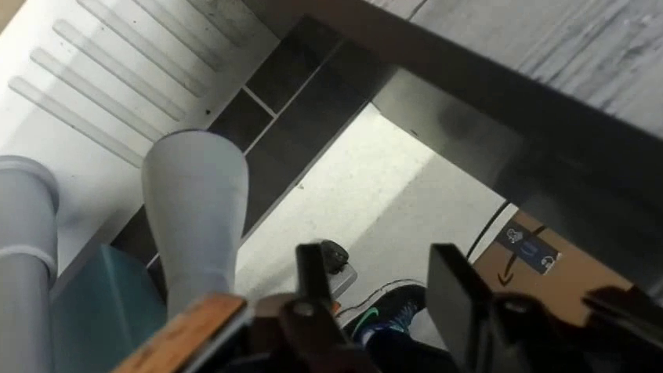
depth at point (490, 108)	12.5 cm
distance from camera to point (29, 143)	29.0 cm
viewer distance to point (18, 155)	29.0 cm
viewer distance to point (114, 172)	31.9 cm
